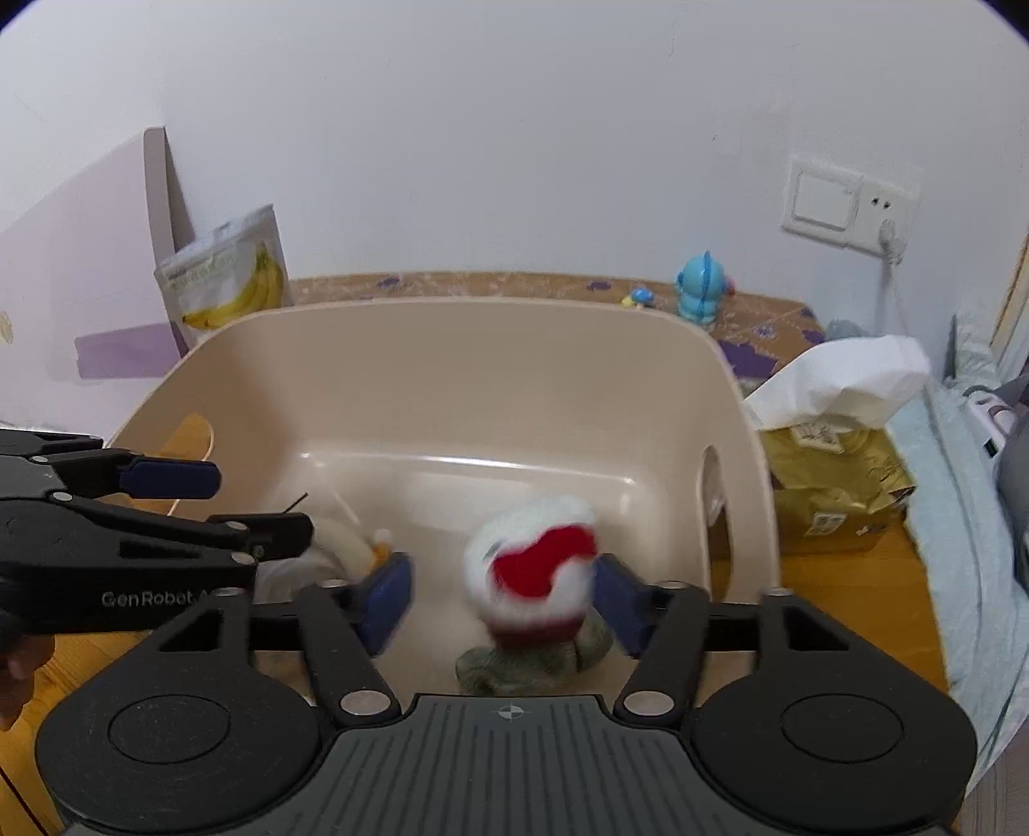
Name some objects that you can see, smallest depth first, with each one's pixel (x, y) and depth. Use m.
gold tissue pack: [836, 487]; 0.212 m
beige plastic bin: [431, 418]; 0.305 m
banana snack bag: [235, 271]; 0.353 m
white wall socket: [837, 206]; 0.378 m
white plug: [893, 247]; 0.380 m
blue toy figurine: [701, 285]; 0.407 m
brown patterned box: [758, 335]; 0.419 m

